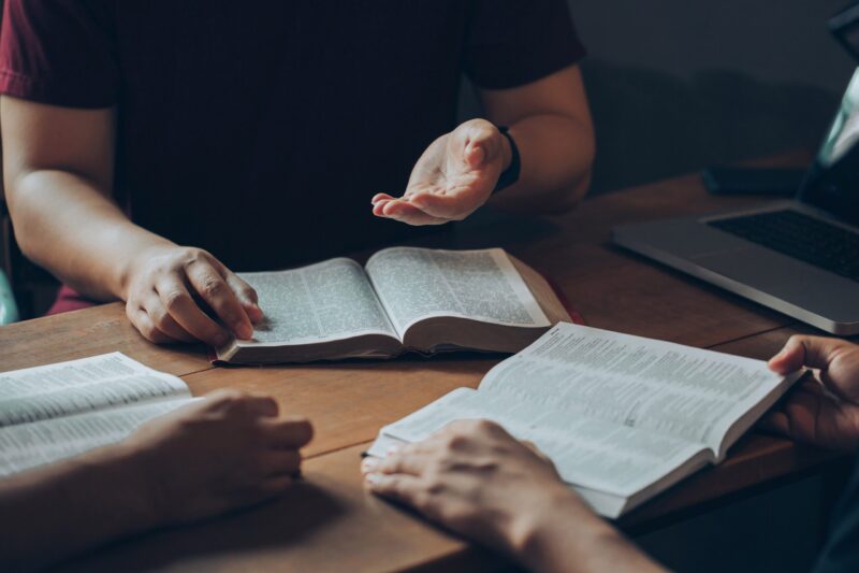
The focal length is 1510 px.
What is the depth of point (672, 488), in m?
0.91
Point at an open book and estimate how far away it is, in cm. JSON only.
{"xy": [612, 411], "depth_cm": 96.8}
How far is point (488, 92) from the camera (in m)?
1.46
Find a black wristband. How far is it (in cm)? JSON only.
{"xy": [513, 163], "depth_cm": 129.1}
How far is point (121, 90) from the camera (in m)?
1.32
